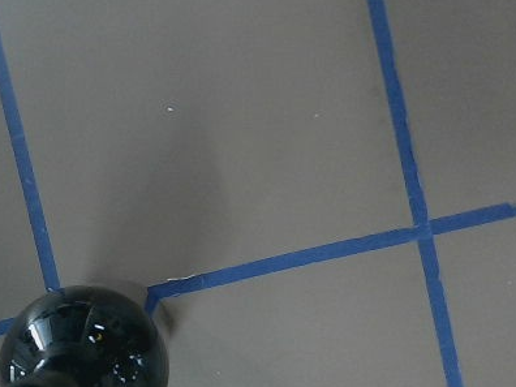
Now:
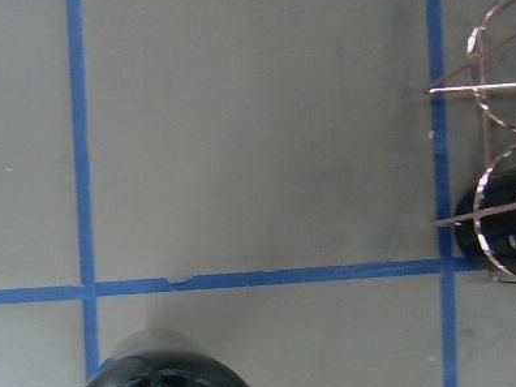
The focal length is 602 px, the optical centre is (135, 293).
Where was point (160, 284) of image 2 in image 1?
[502, 211]
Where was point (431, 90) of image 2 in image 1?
out of view
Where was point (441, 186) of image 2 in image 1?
out of view
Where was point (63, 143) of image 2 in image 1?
[371, 77]
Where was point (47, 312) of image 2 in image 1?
[380, 260]
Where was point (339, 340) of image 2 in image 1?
out of view
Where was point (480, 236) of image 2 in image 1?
out of view
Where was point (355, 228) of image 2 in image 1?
out of view
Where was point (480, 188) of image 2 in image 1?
out of view
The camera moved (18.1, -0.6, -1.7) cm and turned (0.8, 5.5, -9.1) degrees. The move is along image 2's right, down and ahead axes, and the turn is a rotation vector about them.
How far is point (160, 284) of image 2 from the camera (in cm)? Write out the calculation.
Match in image 1: (502, 211)
Lens distortion: small
Corrected for the turn = (502, 211) rotated by (-0.8, -5.5, 9.1) degrees = (434, 275)
Disparity in x = 434 - 160 = 274 px
Pixels from centre = 434 - 135 = 299 px
Depth = (focal length · move right - pixels from centre · move ahead) / disparity = (602 · 18.1 - 299 · (-1.7)) / 274 = (10896.2 - (-508.3)) / 274 = 11404.5 / 274 = 41.6 cm
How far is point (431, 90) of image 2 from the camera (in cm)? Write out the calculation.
Match in image 1: out of view, so can't triangulate
Estimated depth ≈ 40.7 cm
